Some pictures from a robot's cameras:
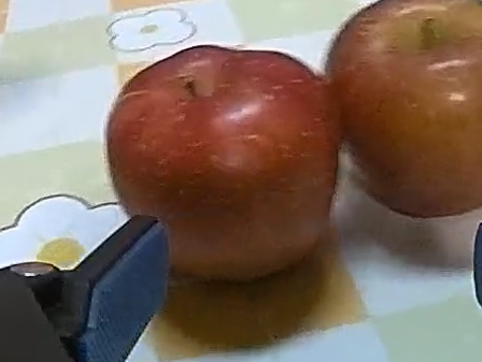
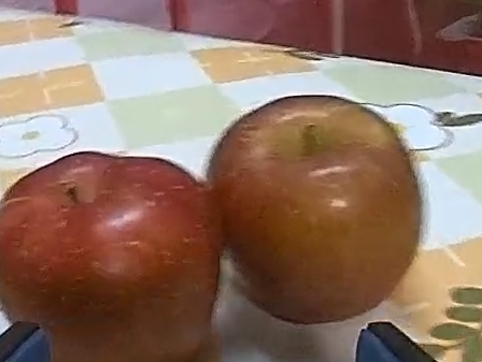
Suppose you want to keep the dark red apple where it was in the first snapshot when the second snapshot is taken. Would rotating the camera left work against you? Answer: no
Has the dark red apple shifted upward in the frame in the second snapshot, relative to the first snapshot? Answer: no
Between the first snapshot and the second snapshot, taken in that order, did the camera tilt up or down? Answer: up
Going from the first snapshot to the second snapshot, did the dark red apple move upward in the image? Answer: no
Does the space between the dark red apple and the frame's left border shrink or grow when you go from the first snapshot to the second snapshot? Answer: shrink
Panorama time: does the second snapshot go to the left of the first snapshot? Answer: no
